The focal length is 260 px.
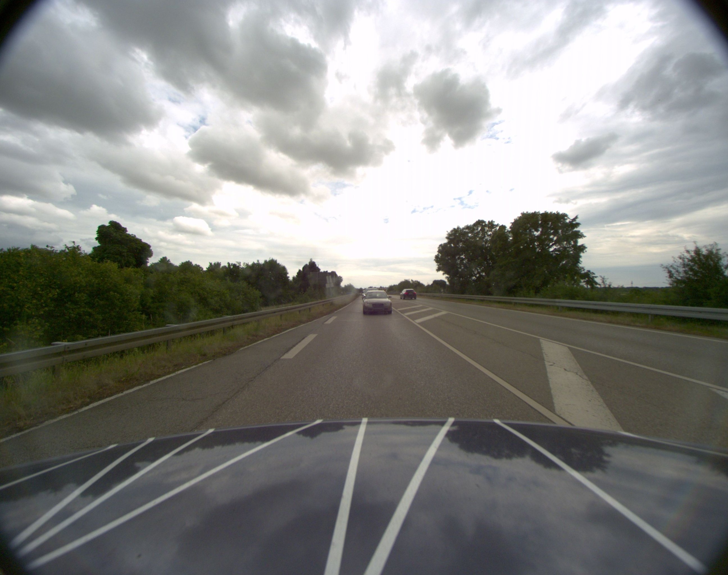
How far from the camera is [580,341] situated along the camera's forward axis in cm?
718

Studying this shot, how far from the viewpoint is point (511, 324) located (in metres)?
10.7

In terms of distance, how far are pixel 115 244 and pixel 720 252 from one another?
3220cm

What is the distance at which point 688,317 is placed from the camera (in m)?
7.66

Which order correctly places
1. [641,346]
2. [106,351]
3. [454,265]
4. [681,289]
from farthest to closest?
1. [454,265]
2. [681,289]
3. [641,346]
4. [106,351]

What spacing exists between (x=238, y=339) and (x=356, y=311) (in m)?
11.0

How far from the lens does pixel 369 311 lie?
15203 millimetres

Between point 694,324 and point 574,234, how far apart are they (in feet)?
50.9

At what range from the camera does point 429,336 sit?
858cm

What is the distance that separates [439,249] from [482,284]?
296 inches

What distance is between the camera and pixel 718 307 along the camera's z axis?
804cm

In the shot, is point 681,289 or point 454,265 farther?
point 454,265

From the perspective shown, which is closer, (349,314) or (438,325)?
(438,325)

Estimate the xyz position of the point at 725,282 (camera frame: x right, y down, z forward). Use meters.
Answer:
(11.59, -0.26, 8.23)

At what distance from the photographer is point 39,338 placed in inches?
369

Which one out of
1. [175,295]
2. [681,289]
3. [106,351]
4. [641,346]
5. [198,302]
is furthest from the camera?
[198,302]

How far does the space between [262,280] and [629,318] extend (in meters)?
47.1

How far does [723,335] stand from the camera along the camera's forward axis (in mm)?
7078

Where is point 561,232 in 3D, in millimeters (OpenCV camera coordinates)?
(16536, -4852, 21563)

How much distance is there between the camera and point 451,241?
33.7m

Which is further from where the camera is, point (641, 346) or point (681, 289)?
point (681, 289)

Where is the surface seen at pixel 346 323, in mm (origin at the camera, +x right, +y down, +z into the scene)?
(-904, 1606, 12336)

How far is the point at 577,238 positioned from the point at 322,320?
23.1 meters
